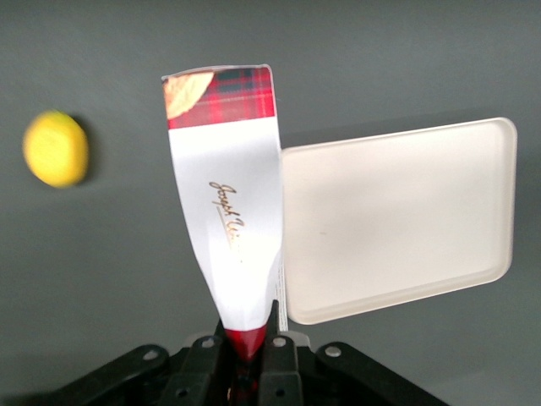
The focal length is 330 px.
**Question:** how far away is the tray near x=405, y=212 from the camera in this shot
A: 0.495 m
B: 0.202 m
C: 0.775 m
D: 0.317 m
**Answer:** A: 0.495 m

**Question:** how far away is the spot at pixel x=147, y=367 from the camera in this shot
A: 0.102 m
B: 0.389 m
C: 0.199 m
D: 0.758 m
**Answer:** A: 0.102 m

**Question:** how far away is the yellow lemon near x=57, y=149 from the camera in this shot
A: 0.352 m
B: 0.739 m
**Answer:** A: 0.352 m

**Question:** how far away is the spot at pixel x=213, y=380 from the camera in this shot
A: 0.146 m
B: 0.092 m
**Answer:** B: 0.092 m

**Question:** how far away is the spot at pixel x=32, y=77 from the camera in this shot
A: 0.255 m
B: 0.120 m
C: 0.371 m
D: 0.175 m
**Answer:** C: 0.371 m

